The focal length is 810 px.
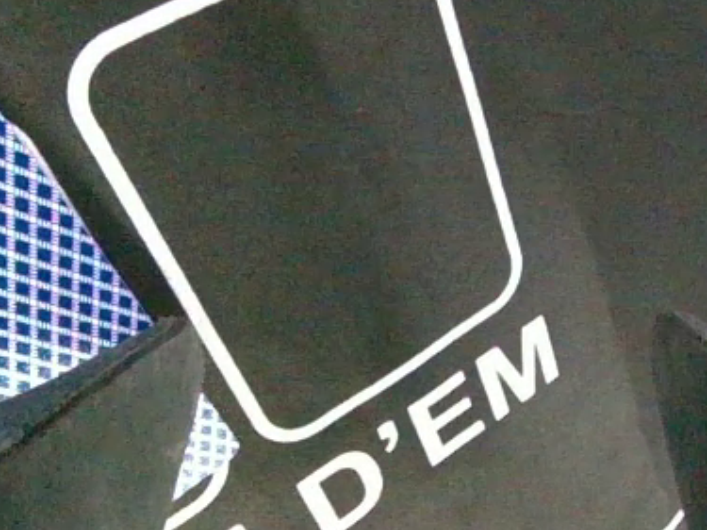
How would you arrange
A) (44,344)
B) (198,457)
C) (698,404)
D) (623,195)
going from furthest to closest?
(623,195) → (198,457) → (44,344) → (698,404)

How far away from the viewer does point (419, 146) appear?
0.16m

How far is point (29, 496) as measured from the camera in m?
0.10

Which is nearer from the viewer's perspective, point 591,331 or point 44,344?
point 44,344

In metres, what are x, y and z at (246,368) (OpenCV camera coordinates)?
(-0.021, 0.021, 0.166)

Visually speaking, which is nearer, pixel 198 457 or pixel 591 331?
pixel 198 457

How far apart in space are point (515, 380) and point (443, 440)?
24 mm

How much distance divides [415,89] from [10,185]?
0.244ft

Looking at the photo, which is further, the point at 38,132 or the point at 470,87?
the point at 470,87

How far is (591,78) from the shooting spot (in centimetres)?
17.8

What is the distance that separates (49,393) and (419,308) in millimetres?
90

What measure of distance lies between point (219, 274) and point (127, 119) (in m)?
0.03

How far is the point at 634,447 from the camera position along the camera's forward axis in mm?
241

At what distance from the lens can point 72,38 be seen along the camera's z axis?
0.13 m

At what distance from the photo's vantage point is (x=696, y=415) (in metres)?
0.12

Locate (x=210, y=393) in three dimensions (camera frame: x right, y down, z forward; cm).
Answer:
(-2.8, 2.5, 16.4)

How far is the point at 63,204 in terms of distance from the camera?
0.448ft

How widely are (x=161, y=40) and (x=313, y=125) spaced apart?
1.25 inches

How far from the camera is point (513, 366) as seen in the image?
0.662ft

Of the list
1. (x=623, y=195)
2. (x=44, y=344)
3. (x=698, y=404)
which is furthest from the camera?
(x=623, y=195)

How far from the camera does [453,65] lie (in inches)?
6.29

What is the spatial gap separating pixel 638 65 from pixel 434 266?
2.66 inches

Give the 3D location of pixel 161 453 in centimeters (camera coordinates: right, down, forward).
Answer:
(-3.1, 3.1, 13.9)
